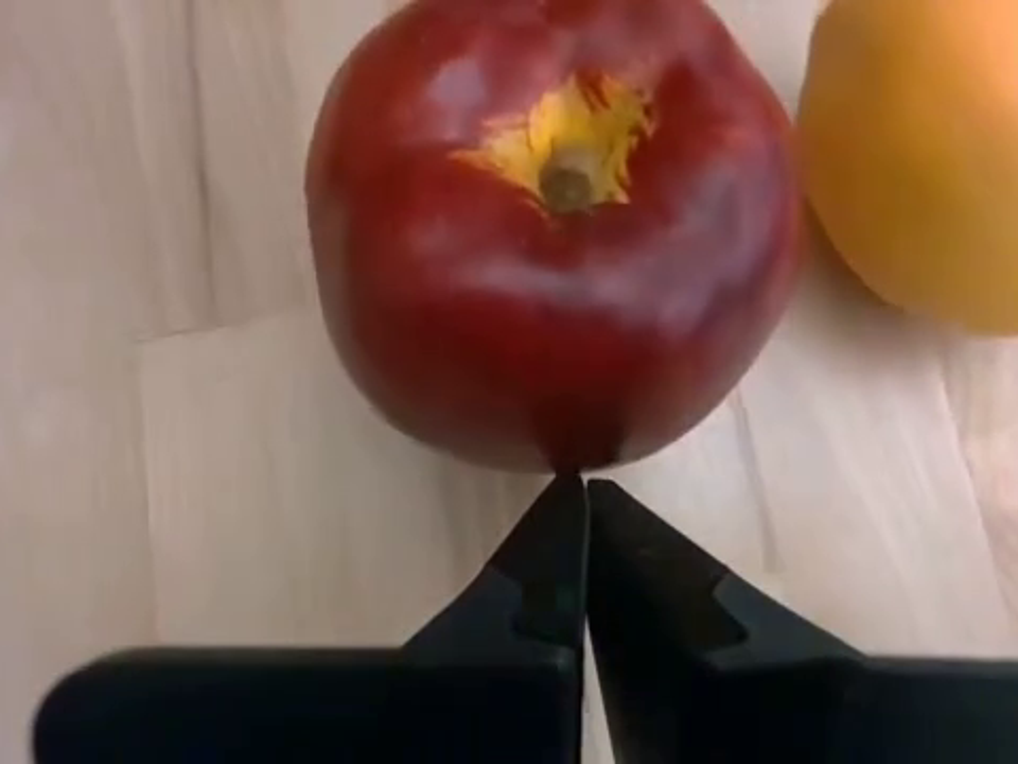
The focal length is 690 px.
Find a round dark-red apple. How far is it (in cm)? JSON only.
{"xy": [552, 192], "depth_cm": 8.5}
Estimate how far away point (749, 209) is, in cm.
8.9
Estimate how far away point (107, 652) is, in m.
0.155
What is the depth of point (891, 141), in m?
0.121
